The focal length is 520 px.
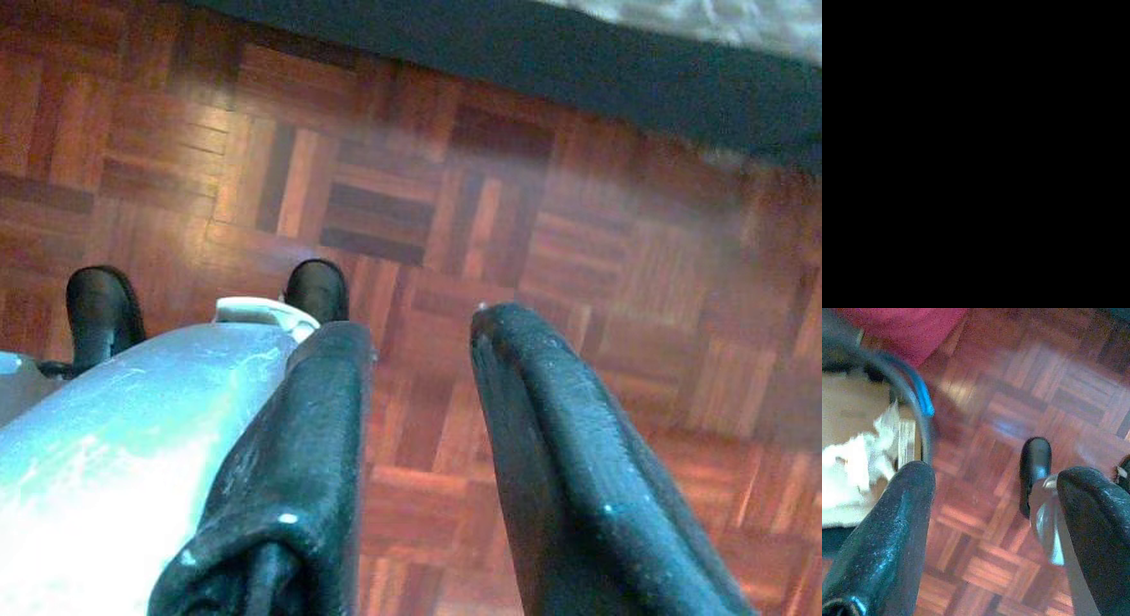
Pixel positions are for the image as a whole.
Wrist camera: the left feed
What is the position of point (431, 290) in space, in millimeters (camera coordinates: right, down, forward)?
(33, -14, 664)

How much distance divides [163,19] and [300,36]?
0.157 m

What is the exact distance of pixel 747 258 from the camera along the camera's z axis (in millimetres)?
685

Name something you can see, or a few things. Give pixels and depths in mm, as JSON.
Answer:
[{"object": "parquet floor", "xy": [424, 193], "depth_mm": 645}]

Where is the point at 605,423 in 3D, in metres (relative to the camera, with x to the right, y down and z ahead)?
(0.024, 0.015, 0.060)

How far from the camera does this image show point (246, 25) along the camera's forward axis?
59.7cm

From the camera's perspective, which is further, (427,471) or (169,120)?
(427,471)

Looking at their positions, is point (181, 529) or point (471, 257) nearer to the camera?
point (181, 529)

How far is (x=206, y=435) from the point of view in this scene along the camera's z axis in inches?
4.92

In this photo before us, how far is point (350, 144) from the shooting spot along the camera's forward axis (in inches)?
24.70

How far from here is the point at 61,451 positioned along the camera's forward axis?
111 millimetres

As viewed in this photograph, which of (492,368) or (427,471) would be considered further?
(427,471)

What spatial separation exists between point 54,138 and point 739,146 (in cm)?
85.3

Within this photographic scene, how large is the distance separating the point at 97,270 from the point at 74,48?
0.256 m

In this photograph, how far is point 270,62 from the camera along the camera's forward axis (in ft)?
1.981

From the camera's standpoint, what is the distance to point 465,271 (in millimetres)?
665

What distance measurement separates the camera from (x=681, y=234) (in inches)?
26.60

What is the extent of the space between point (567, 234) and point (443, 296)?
182 mm
